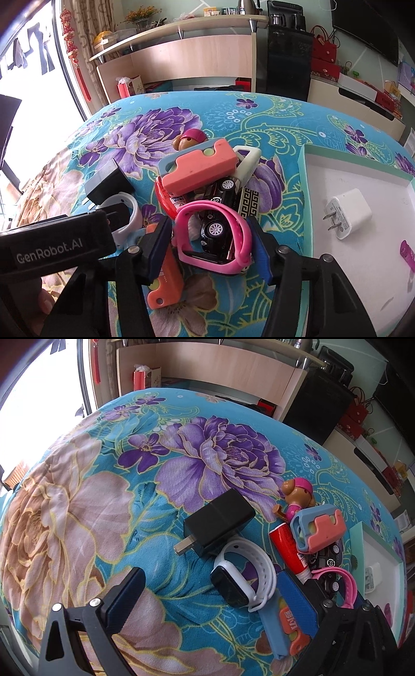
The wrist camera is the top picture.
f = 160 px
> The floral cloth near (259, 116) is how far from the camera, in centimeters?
~25.3 centimeters
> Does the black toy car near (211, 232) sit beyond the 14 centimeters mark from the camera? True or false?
false
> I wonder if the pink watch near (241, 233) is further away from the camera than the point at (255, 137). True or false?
false
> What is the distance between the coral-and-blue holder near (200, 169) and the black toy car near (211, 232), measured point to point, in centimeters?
~5.3 centimeters
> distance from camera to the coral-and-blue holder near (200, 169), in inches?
~5.3 inches
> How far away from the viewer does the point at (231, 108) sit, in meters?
~0.280 meters
